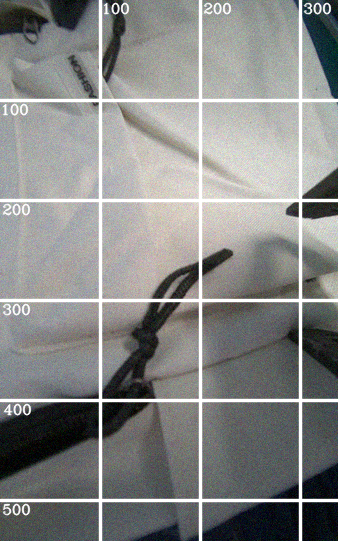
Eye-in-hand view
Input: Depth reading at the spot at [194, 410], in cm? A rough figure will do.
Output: 8cm, roughly.
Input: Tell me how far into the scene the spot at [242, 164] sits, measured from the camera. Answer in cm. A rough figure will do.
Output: It's about 13cm away.
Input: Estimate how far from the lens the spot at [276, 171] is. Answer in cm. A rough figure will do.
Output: The camera is 13cm from the spot at [276, 171].
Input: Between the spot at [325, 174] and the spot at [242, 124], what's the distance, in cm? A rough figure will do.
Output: My estimate is 7cm.
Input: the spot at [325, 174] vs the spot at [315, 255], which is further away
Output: The spot at [325, 174] lies farther out.
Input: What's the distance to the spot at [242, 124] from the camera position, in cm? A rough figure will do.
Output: Estimated at 14cm.
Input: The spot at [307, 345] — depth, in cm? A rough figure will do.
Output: Maybe 8cm.
